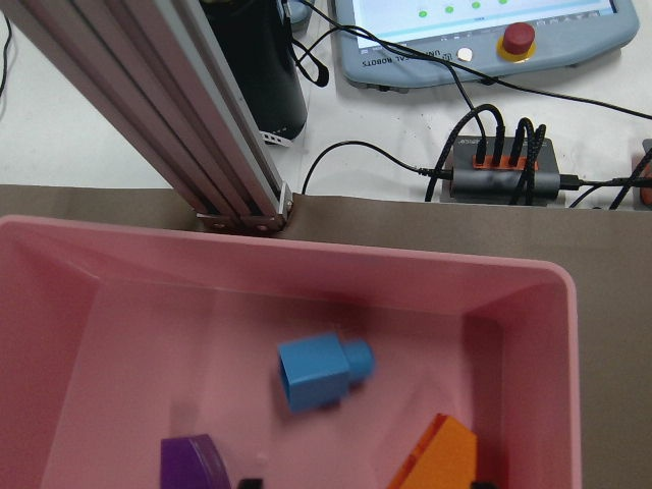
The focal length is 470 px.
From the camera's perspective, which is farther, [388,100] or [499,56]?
[388,100]

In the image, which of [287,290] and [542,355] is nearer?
[542,355]

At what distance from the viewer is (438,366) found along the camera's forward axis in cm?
31.5

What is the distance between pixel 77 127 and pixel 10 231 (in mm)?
323

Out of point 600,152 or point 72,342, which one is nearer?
point 72,342

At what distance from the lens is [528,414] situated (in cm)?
26.0

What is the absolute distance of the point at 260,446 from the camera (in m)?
0.312

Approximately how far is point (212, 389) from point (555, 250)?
0.260m

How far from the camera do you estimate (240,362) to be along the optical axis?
33.2cm

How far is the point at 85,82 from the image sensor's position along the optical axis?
0.208 metres

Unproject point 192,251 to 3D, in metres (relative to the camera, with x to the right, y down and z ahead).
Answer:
(-0.080, 0.005, 0.278)

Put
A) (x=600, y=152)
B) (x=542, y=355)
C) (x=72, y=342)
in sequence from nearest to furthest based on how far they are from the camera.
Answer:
(x=542, y=355), (x=72, y=342), (x=600, y=152)

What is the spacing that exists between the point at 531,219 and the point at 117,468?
13.29 inches

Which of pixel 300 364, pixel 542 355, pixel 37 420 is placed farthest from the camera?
pixel 37 420

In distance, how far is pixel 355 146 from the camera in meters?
0.502

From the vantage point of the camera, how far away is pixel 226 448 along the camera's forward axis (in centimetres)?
31.5

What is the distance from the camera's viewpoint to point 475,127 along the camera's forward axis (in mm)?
491

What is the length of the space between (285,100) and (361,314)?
237mm

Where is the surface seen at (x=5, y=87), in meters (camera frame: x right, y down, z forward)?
(-0.408, -0.198, 0.595)

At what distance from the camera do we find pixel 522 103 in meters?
0.494

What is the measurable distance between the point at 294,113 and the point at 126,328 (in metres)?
0.266

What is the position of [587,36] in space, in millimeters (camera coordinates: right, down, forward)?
(259, -207, 468)

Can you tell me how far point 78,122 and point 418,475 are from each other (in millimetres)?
531
